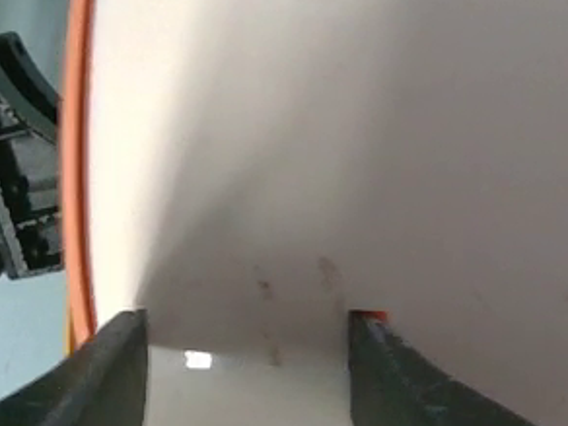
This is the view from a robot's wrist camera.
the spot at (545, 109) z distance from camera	13 cm
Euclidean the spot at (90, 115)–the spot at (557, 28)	9 cm
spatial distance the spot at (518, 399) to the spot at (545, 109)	5 cm
